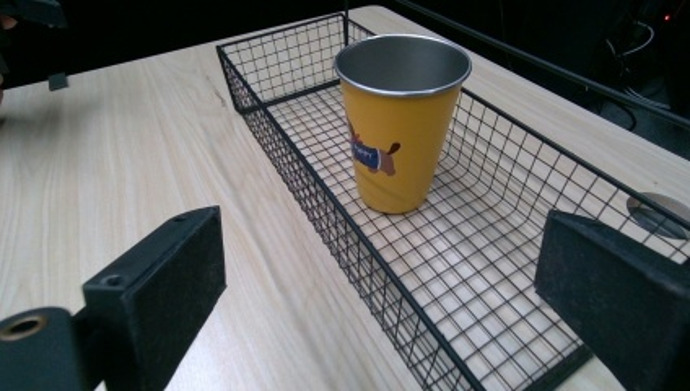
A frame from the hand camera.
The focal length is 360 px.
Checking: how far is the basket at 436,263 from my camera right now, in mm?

252 mm

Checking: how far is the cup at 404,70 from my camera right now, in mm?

267 mm

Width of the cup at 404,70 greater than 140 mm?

No

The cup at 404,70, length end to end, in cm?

12.1 cm

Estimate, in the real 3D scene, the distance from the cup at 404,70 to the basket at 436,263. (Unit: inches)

5.7 in

